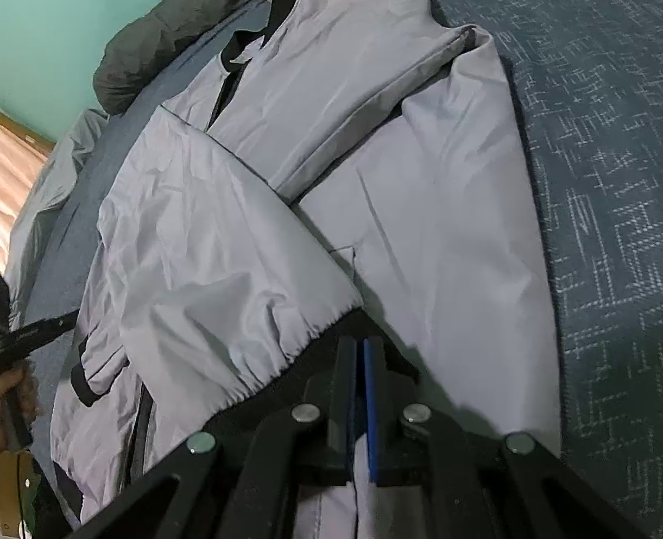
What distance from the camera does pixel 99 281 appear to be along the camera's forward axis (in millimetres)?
337

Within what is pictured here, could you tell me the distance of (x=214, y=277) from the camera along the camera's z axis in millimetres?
194

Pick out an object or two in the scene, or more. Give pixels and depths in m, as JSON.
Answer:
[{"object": "jacket", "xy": [440, 193], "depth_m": 0.131}, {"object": "dark grey rolled duvet", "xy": [168, 31], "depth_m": 0.712}]

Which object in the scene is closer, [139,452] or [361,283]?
[361,283]

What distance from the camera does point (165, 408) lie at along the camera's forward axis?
148 millimetres

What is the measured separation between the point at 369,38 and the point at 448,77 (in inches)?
3.42

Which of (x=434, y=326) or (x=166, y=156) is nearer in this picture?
(x=434, y=326)

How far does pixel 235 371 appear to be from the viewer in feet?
0.497

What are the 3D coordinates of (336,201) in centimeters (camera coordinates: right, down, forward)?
(0.3, -3.6, 17.5)

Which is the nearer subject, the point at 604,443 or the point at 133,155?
the point at 604,443

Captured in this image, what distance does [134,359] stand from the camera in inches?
6.68

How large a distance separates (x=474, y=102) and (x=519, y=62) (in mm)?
62

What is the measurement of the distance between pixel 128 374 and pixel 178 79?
680mm

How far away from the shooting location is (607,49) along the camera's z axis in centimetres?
10.7

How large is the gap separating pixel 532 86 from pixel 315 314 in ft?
0.535

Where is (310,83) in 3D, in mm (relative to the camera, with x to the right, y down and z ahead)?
(-18, -138, 220)

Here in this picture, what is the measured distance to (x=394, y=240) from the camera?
142mm

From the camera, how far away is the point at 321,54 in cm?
23.4
